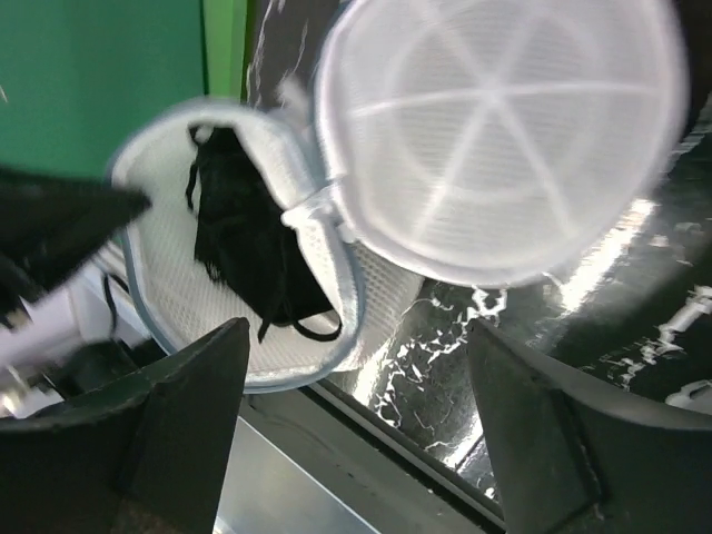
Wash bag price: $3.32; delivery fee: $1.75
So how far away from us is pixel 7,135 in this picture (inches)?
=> 17.1 in from the camera.
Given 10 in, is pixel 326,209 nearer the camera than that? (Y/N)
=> Y
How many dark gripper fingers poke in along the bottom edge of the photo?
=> Two gripper fingers are visible along the bottom edge.
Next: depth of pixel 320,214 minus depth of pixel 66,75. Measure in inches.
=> -7.2 in.
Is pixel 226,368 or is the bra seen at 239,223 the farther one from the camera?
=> The bra seen at 239,223 sits farther back.
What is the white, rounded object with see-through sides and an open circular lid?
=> It looks like a mesh laundry wash bag.
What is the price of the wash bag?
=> $3.32
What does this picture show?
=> An open white mesh bag with a black strappy fabric item inside sits on a dark marble-patterned surface, with a gripper's two dark fingers in front.
